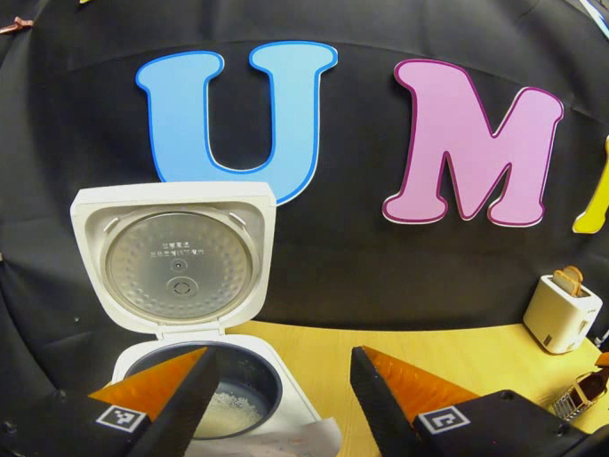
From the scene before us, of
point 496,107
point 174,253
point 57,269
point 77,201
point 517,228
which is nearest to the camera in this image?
point 77,201

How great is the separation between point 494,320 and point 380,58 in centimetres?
72.3

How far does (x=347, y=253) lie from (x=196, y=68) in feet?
1.480

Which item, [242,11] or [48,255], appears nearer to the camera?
[242,11]

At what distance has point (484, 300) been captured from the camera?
0.561 meters

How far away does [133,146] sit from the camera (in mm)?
433

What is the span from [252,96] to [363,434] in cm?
65.6

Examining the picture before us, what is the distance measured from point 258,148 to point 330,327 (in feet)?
1.543

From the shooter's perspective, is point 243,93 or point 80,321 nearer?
point 243,93

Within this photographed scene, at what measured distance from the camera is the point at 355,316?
0.598m

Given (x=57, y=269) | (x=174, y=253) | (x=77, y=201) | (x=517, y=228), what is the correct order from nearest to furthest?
(x=77, y=201) → (x=174, y=253) → (x=517, y=228) → (x=57, y=269)

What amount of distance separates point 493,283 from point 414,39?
0.575 metres

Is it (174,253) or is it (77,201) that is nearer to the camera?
(77,201)

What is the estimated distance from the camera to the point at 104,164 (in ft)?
1.480

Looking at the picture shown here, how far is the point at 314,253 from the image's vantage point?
1.703 ft

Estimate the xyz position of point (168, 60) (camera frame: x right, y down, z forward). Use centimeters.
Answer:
(-22.3, -32.1, 35.8)

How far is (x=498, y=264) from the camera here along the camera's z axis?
508mm

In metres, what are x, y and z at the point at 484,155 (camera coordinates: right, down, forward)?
(0.307, -0.138, 0.400)

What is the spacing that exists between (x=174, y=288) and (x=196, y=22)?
48.4 cm

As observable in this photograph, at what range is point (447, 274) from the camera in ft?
1.737

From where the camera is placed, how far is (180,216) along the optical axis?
29.6cm

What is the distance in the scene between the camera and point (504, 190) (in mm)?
424

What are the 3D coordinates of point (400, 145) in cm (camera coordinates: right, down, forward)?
(15.2, -14.7, 41.3)
